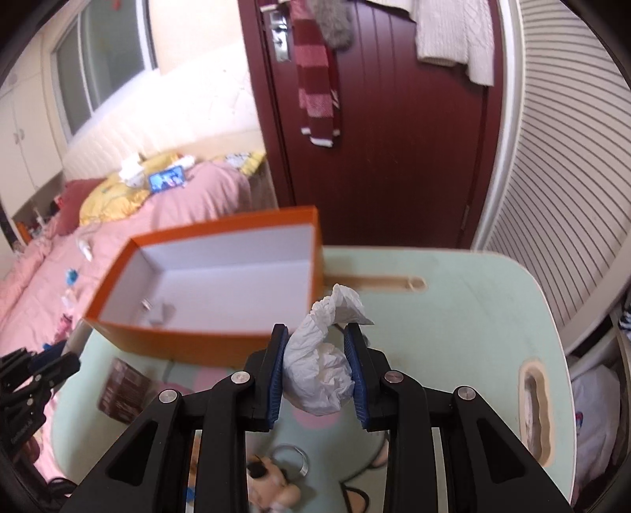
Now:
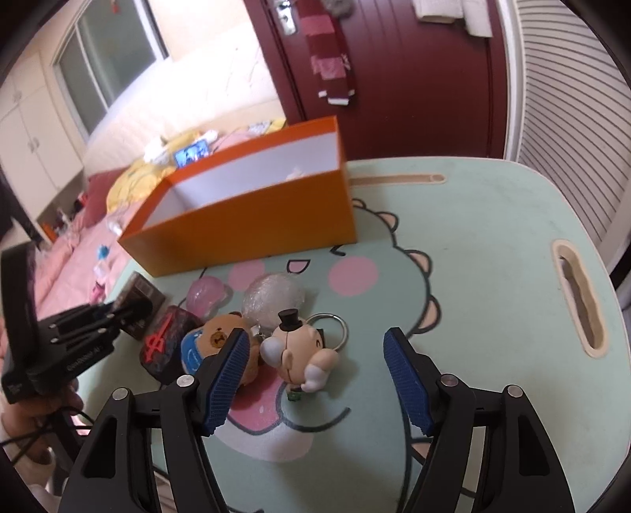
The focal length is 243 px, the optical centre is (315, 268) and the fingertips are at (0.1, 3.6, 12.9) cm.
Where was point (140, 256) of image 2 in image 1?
[104, 334]
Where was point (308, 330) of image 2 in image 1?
[274, 479]
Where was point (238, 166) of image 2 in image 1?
[209, 244]
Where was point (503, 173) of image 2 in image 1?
[488, 274]
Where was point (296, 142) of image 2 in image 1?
[271, 230]
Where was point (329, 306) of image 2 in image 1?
[293, 437]
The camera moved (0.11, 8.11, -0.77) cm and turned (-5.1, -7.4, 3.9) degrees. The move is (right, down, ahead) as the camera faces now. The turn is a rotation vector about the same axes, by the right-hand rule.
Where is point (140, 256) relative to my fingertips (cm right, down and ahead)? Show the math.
Same point in image 1: (104, 334)
Lens distortion: too large to triangulate
Estimated depth ≈ 21.4 cm
Right of the camera ≈ -18.9 cm
Down from the camera ≈ -1.3 cm
From the fingertips = (right, down, depth) − fingertips = (-18.9, -1.3, 21.4) − (0.1, 3.6, 12.9) = (-19.0, -4.9, 8.5) cm
Between the fingers? no
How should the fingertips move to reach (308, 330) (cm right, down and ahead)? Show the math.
Same point in image 1: (274, 479)
Lens distortion: too large to triangulate
Estimated depth ≈ 11.9 cm
Right of the camera = (x − centre x) × depth / focal length = (308 − 315) × 11.9 / 243 = -0.3 cm
Down from the camera = (y − centre y) × depth / focal length = (330 − 268) × 11.9 / 243 = 3.0 cm
From the fingertips = (right, down, depth) − fingertips = (-0.3, 3.0, 11.9) − (0.1, 3.6, 12.9) = (-0.4, -0.6, -1.0) cm
Between the fingers? yes
